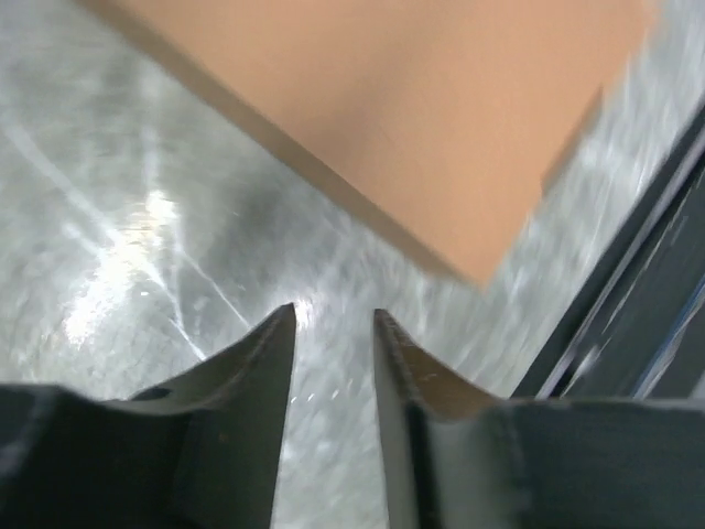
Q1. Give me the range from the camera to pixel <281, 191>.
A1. 24.4 cm

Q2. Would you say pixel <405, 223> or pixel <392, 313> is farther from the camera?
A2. Pixel <392, 313>

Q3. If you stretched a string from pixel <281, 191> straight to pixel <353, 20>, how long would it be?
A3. 9.7 cm

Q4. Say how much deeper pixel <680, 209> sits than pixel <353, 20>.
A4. 15.2 cm

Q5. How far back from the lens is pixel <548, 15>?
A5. 20.7 cm

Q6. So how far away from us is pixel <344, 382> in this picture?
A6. 27.0 cm

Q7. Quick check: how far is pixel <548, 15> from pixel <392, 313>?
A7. 17.9 cm

